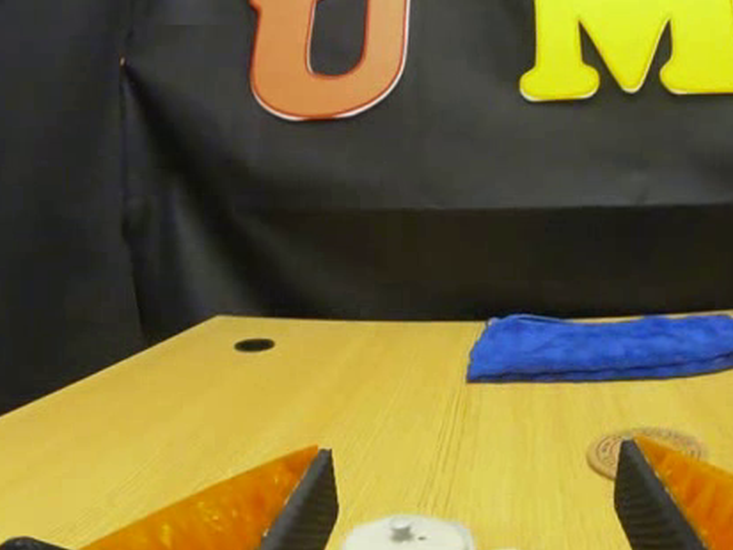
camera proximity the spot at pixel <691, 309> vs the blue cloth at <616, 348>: the blue cloth at <616, 348>
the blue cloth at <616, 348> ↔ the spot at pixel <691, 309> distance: 0.241 m
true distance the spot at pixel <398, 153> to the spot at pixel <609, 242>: 0.329 m
